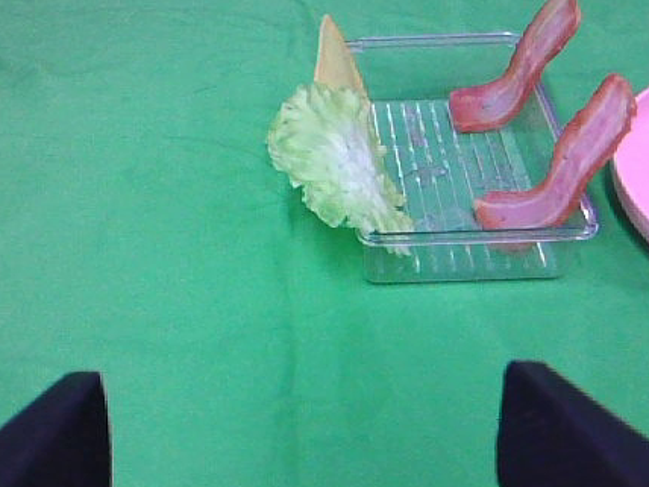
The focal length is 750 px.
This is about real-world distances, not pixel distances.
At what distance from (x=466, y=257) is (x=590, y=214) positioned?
0.241 feet

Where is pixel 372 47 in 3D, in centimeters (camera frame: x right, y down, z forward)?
(3.4, -14.2, 53.9)

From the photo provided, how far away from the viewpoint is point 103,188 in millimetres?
503

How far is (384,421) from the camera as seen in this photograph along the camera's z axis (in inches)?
15.61

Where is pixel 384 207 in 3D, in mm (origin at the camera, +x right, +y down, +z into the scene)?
(35, -22, 443)

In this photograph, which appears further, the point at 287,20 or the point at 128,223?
the point at 287,20

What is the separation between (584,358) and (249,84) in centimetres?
31.7

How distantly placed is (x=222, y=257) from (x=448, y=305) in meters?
0.141

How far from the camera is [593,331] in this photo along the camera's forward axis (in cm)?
43.5

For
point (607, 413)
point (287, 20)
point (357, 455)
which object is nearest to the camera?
point (607, 413)

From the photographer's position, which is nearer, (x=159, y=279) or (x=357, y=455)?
(x=357, y=455)

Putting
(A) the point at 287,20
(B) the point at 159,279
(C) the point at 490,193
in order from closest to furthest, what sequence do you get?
(B) the point at 159,279, (C) the point at 490,193, (A) the point at 287,20

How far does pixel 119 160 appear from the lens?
0.522 metres

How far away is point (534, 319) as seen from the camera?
440 millimetres

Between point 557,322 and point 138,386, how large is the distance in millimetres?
239

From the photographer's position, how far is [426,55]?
0.546m

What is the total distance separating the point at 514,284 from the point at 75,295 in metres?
0.264

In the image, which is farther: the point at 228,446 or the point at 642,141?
the point at 642,141

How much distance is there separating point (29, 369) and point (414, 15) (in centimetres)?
42.8

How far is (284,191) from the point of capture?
0.504 meters

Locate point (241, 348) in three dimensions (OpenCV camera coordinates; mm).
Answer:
(-47, 59, 424)

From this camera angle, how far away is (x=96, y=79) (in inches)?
22.92

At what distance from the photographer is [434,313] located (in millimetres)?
441
